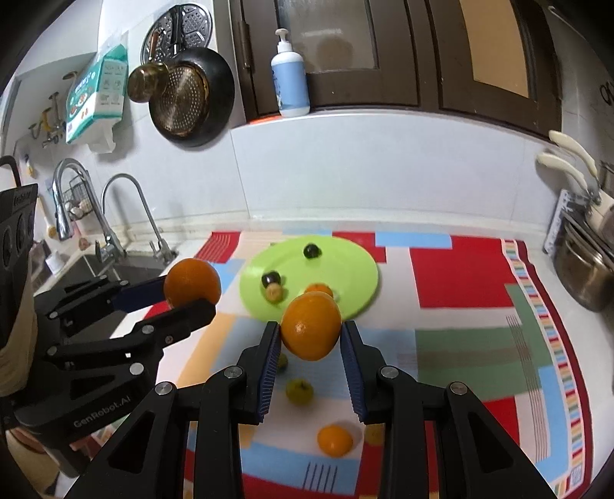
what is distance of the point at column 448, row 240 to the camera 40.5 centimetres or so.
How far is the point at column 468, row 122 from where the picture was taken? It's roughly 29.5 centimetres from the lens.
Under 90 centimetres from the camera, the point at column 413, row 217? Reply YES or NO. YES
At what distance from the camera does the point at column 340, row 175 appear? I'd estimate 41.6 centimetres.
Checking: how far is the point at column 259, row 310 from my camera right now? It's 32.2 centimetres away.
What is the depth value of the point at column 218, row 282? It's roughly 14.5 centimetres from the lens.
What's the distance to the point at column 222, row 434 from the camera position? Depth: 4.9 centimetres.
